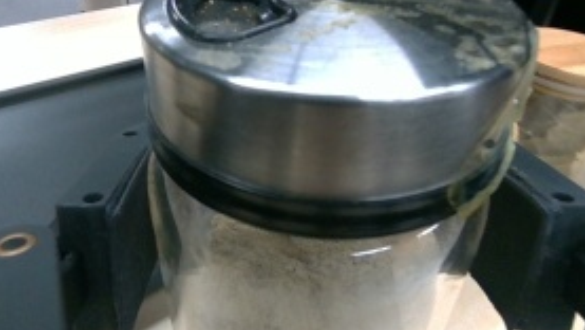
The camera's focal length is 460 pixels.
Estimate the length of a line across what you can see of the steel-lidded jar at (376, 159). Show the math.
Physical span ≈ 5.0 cm
Edges: (157, 159), (505, 159)
Span in the image = 505 - 157 = 348 px
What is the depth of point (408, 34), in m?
0.061
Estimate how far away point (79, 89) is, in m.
0.360
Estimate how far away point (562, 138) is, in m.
0.273
